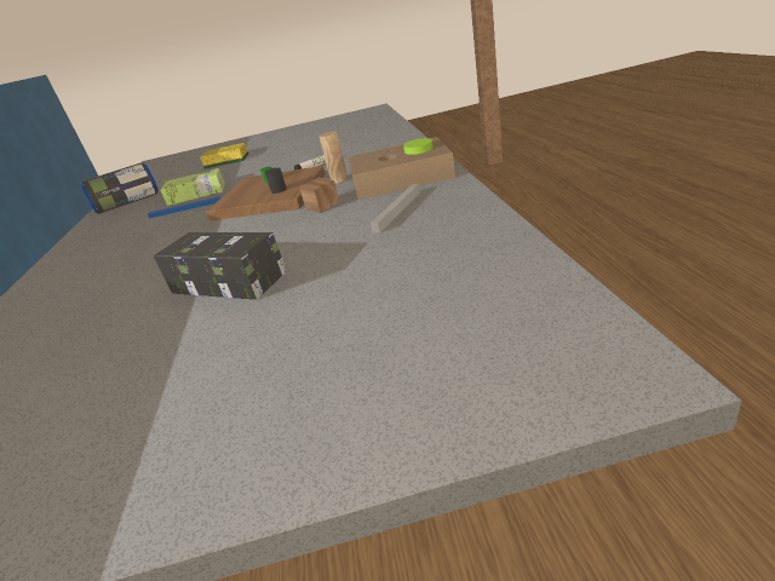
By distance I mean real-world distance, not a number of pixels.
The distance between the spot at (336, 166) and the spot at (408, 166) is 14.8 cm.
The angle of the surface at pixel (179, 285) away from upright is 0 deg.
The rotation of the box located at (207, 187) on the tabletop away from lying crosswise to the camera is 12 deg.
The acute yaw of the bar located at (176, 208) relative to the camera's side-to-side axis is 7 deg.
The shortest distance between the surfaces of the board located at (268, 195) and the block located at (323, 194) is 1.4 cm.
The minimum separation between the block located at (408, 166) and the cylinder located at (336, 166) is 1.0 cm.
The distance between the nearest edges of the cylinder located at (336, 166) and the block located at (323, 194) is 7.3 cm.
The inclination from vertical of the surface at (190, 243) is 90 deg.
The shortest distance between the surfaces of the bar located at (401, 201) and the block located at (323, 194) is 10.6 cm.
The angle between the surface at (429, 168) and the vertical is 0 deg.
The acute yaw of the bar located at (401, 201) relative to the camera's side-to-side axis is 63 deg.
